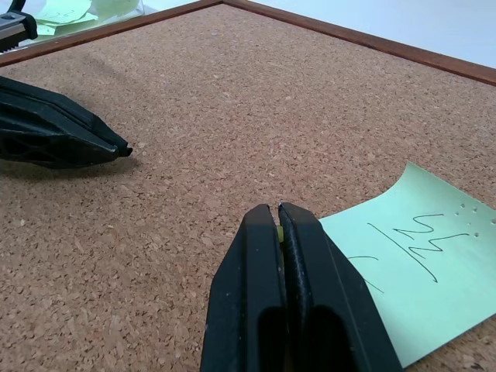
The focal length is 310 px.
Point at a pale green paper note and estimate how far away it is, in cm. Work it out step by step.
Position in the image: (419, 240)
Edge pixels: (391, 188), (471, 327)
Size in pixels = sqrt((471 - 391)**2 + (327 - 188)**2) = 160 px
Real size ~ 5.3 cm
Depth = focal length * real size / size in pixels = 310 * 5.3 / 160 = 10.3 cm
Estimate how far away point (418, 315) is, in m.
0.085
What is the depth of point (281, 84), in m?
0.184
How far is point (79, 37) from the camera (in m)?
0.250
